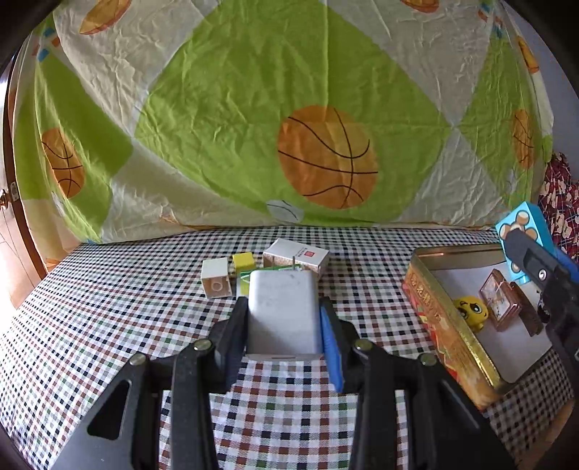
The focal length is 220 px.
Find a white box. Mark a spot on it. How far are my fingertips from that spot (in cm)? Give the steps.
Where the fingertips would meet: at (282, 304), depth ≈ 13.1 cm
White box: at (297, 255), depth ≈ 27.7 cm
Ahead = object depth - fingertip depth = 27.7 - 13.1 = 14.6 cm
Right of the fingertips ≈ 1.8 cm
Down from the fingertips ≈ -2.4 cm
Straight-line distance = sqrt(ahead^2 + right^2 + down^2) = sqrt(14.6^2 + 1.8^2 + (-2.4)^2) = 14.9 cm
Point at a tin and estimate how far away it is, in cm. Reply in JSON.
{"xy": [445, 325], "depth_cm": 15.4}
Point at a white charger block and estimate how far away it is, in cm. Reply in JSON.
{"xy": [282, 315], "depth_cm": 10.5}
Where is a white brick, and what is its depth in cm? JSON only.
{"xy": [216, 278], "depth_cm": 23.5}
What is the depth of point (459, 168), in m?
0.30
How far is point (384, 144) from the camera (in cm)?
28.6
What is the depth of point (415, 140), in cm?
28.0
